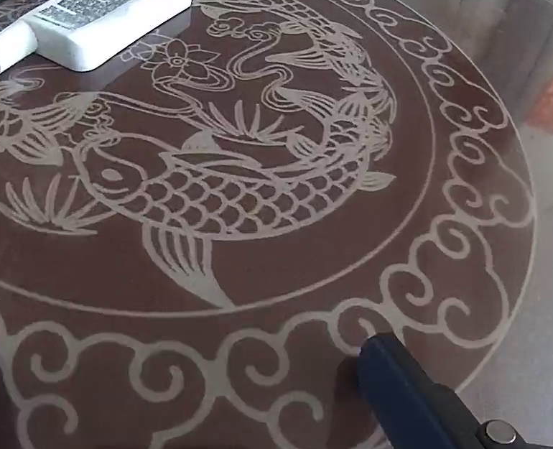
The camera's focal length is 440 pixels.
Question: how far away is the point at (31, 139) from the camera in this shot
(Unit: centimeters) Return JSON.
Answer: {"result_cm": 14.2}

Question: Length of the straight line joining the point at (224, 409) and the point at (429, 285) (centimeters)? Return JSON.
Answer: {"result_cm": 7.7}

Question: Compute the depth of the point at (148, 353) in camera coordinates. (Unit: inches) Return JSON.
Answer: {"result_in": 4.4}

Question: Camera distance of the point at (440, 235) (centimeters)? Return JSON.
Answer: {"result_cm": 15.4}

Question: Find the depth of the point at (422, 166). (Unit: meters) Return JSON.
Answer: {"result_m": 0.172}

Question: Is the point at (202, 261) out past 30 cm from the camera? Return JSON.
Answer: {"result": false}

